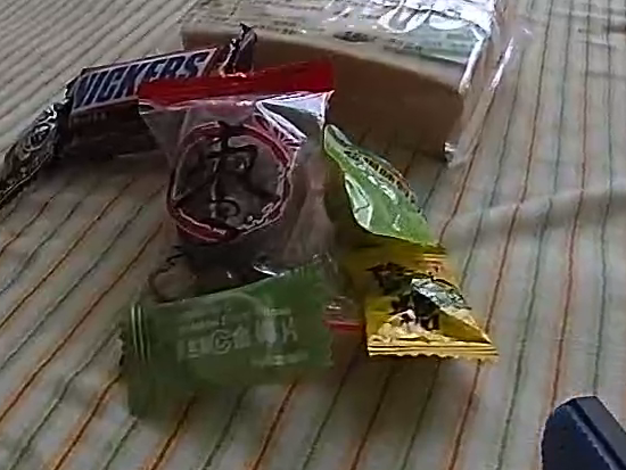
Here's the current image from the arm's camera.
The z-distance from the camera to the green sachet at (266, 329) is 0.14 m.
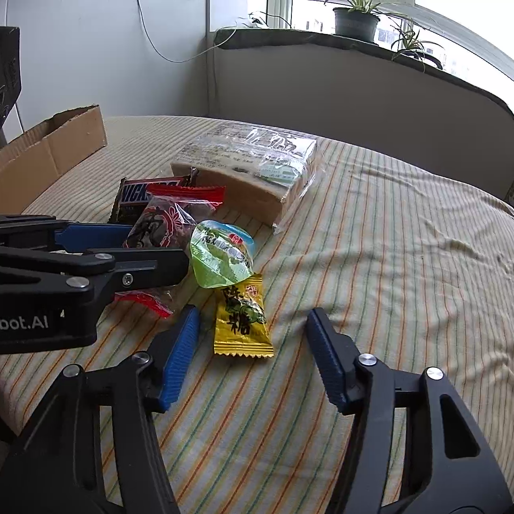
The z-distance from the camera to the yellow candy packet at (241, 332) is 0.11 m.
